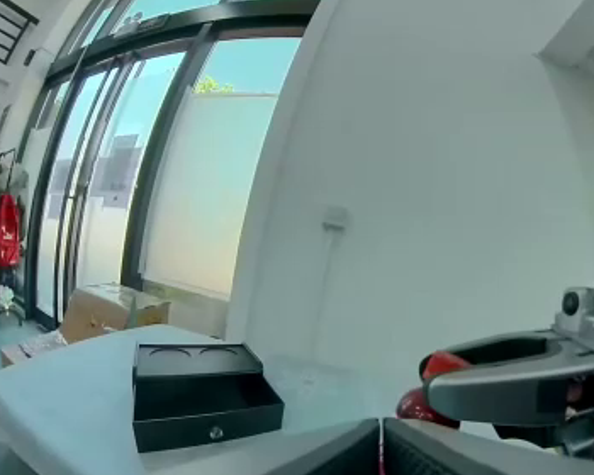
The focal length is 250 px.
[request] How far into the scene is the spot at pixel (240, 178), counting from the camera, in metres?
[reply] 1.575 meters
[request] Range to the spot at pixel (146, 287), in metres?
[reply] 1.736 meters
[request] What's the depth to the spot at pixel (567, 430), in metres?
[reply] 0.069 meters
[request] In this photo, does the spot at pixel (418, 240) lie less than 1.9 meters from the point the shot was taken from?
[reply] yep
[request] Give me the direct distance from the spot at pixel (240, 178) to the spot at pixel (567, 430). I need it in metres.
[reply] 1.649 meters
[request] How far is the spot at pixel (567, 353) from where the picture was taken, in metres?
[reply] 0.077 meters
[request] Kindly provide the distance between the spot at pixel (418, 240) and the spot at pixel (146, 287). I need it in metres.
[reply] 1.731 meters
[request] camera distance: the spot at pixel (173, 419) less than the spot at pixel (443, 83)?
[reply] yep
